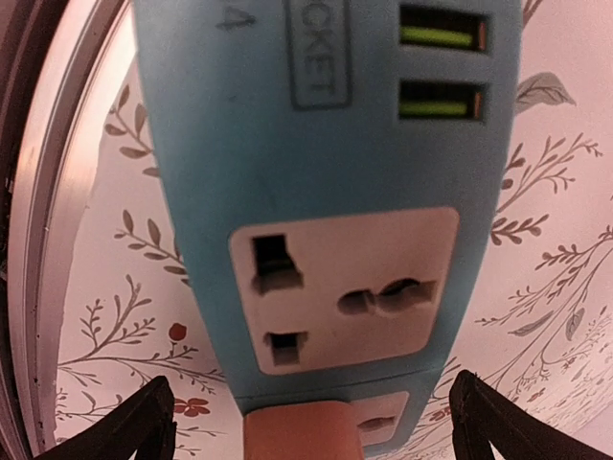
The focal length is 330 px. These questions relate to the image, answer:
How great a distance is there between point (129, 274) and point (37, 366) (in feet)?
0.287

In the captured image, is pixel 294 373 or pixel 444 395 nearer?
pixel 294 373

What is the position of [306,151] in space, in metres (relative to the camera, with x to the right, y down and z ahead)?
(0.000, -0.010, 0.040)

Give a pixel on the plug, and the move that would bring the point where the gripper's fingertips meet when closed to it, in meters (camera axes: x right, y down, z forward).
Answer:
[302,436], offset (-0.003, -0.007, -0.031)

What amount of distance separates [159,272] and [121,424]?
42mm

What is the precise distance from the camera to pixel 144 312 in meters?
0.087

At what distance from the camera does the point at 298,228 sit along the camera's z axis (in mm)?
46

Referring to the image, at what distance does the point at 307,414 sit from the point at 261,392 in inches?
0.47

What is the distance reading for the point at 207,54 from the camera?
0.109ft

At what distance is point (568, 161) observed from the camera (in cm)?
7.9

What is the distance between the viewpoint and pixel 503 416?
0.061 metres

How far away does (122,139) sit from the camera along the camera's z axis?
6.2 centimetres

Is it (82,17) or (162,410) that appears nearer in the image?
(82,17)

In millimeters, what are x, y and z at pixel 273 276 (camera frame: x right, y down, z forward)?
(-6, 8, 52)

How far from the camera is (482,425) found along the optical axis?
0.070 m

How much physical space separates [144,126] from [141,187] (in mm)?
14

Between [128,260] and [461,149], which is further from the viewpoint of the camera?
[128,260]

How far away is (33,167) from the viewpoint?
6.9cm
